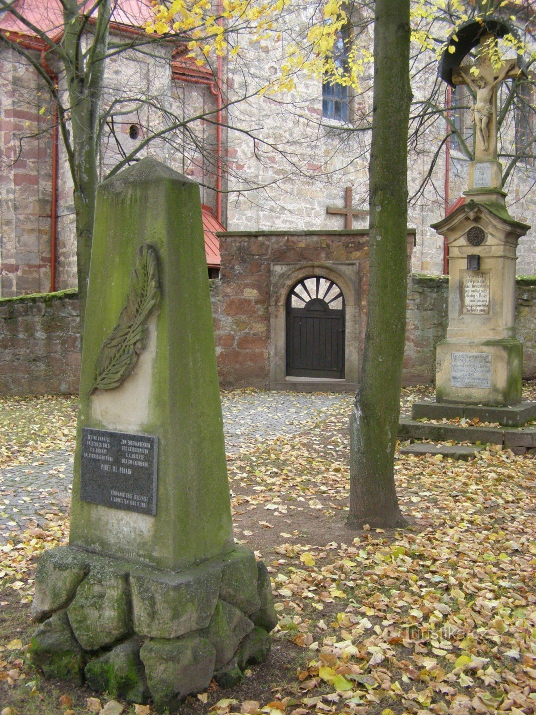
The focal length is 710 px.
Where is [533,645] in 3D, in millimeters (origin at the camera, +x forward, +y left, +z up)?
(3641, -1356, -1471)

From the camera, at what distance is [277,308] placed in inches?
555

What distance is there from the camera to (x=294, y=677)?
3404 millimetres

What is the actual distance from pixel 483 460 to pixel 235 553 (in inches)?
198

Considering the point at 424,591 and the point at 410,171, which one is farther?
the point at 410,171

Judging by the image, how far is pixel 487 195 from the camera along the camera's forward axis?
30.8 feet

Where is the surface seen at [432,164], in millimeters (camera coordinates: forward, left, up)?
(14891, -3430, 4036)

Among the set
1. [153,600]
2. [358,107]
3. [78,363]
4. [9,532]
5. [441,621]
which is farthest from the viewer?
[358,107]

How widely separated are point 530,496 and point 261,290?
8.46m

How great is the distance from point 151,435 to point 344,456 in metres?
5.30

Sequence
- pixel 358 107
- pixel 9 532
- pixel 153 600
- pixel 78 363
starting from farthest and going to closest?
pixel 358 107 > pixel 78 363 > pixel 9 532 > pixel 153 600

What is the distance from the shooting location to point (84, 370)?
3.60m

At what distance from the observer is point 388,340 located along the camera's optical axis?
17.5 ft

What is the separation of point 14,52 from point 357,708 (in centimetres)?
1635

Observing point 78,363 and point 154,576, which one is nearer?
point 154,576

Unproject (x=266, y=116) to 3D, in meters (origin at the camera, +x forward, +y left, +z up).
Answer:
(19.31, 0.03, 6.53)

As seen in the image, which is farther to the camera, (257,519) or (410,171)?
(410,171)

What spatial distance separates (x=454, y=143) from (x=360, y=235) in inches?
378

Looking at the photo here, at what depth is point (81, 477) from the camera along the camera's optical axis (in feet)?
11.8

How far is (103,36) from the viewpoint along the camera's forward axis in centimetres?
984

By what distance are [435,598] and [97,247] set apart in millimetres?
2789

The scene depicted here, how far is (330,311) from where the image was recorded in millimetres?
14109

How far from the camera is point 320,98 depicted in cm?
1978
